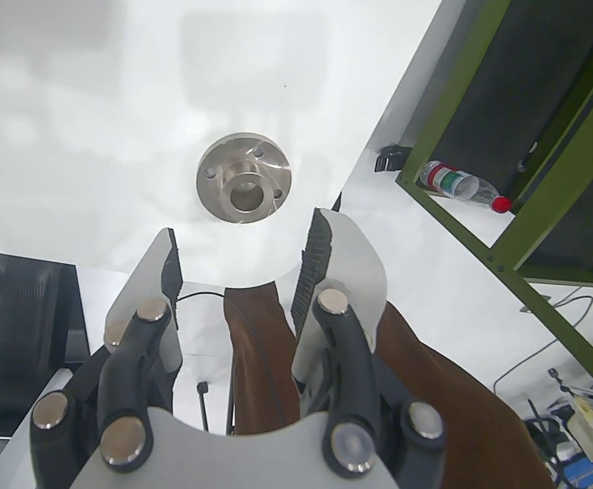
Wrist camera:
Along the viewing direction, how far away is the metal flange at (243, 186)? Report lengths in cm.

16.5 centimeters

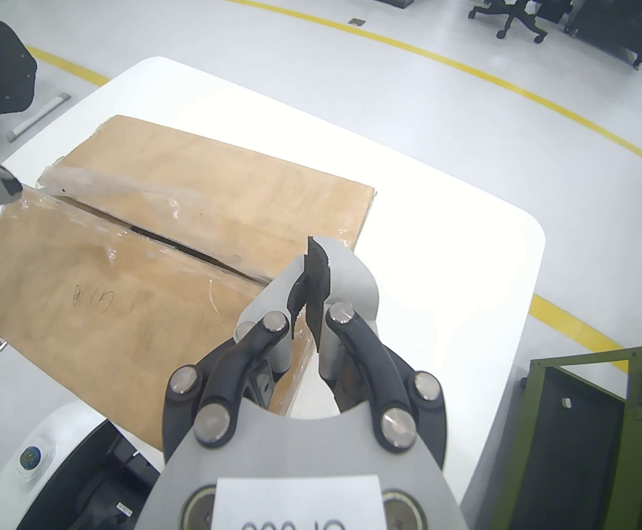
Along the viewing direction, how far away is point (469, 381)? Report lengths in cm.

31.3 centimeters

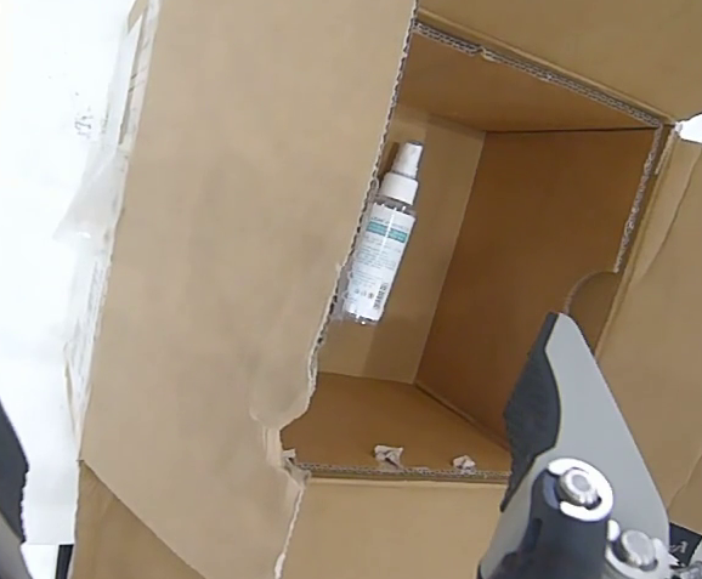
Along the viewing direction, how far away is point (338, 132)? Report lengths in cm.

15.9 centimeters

